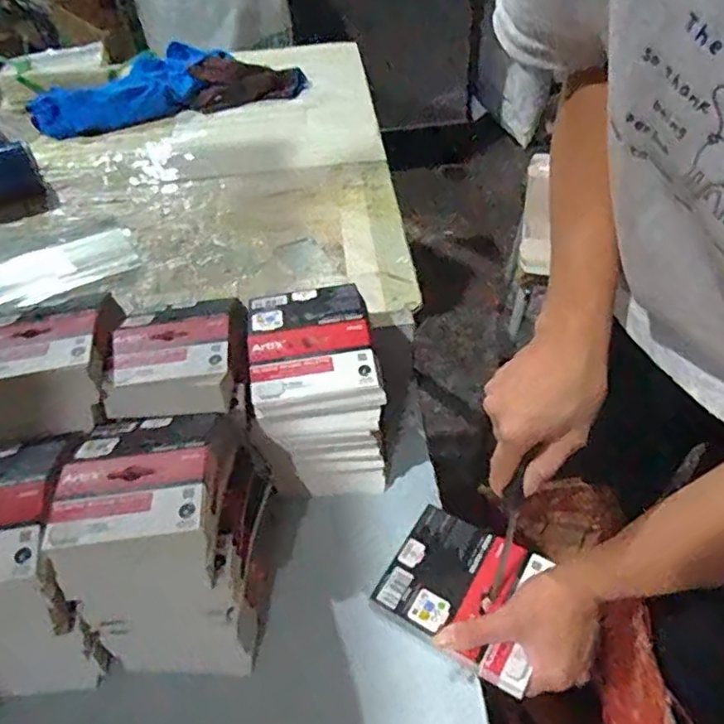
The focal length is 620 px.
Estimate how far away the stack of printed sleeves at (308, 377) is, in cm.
56.5
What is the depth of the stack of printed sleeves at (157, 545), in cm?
47.3
